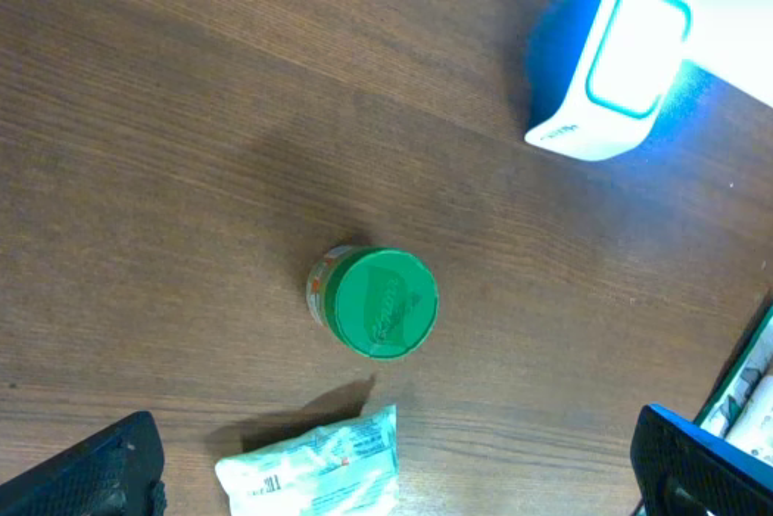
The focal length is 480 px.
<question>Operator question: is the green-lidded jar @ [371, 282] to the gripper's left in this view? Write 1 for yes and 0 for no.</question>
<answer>1</answer>
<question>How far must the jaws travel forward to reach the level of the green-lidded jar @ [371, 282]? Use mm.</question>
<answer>174</answer>
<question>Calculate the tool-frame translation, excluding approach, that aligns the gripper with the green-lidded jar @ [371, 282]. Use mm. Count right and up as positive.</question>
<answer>(-17, -58)</answer>
